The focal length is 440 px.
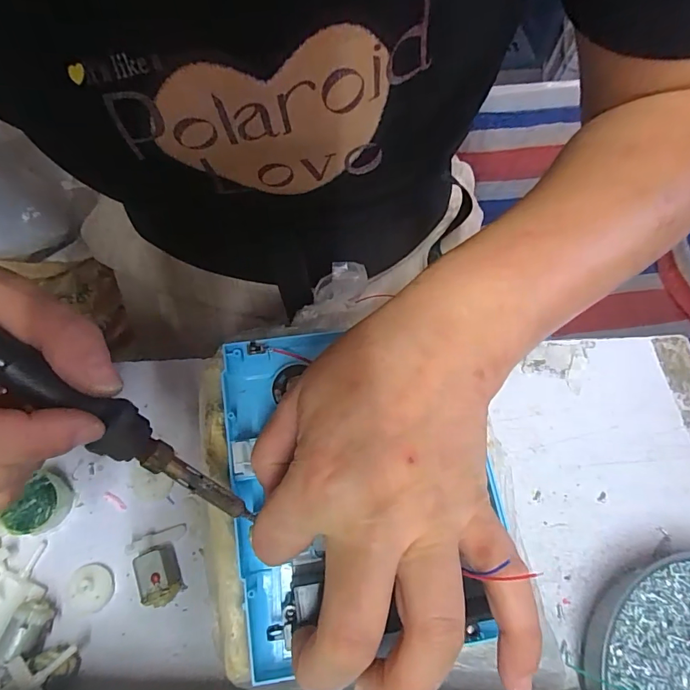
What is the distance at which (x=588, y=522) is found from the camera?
0.857 feet

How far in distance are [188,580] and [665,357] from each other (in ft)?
1.109

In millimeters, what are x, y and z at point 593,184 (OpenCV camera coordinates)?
(114, -73, 215)

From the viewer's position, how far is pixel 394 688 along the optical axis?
133mm

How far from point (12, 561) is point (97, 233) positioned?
269 mm

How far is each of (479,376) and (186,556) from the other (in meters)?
0.185

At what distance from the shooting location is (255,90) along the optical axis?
178 mm

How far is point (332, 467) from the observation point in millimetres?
150

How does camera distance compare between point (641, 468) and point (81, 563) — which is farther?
point (641, 468)

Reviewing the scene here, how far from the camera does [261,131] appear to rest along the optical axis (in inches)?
7.77

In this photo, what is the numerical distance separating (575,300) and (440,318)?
71mm

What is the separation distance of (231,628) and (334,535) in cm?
9.0

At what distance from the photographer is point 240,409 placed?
0.236 meters

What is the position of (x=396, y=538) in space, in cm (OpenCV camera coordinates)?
(1.7, 6.5, 14.3)

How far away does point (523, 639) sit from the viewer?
14.2 cm

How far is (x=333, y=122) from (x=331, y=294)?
0.105 meters

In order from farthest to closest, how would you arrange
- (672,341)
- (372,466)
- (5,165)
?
1. (5,165)
2. (672,341)
3. (372,466)

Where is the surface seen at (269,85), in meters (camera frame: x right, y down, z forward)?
(-0.031, -0.101, 0.179)

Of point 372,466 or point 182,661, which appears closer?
point 372,466

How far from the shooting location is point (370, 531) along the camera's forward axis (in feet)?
0.470

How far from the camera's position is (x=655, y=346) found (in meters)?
0.314

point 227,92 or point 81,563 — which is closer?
point 227,92

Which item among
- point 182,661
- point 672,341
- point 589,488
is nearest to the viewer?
point 182,661
